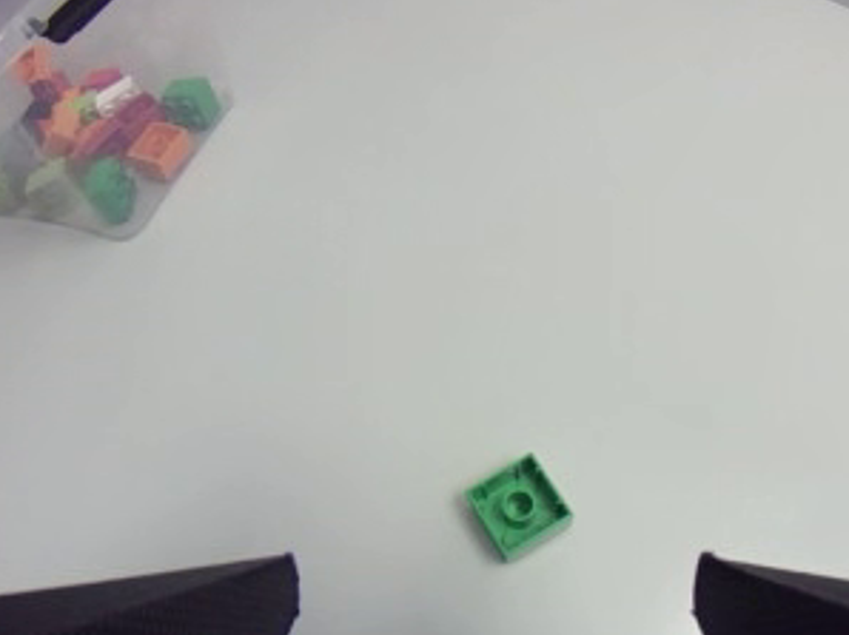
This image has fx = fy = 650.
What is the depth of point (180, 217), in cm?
35.8
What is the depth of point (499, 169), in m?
0.355
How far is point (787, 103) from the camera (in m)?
0.373
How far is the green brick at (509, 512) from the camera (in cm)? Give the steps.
True size ≈ 3.3 cm
Endpoints: (486, 527), (554, 485)
Apparent size = sqrt((554 - 486)^2 + (527 - 485)^2) = 80 px
Depth = focal length * true size / apparent size = 650 * 3.3 / 80 = 26.8 cm
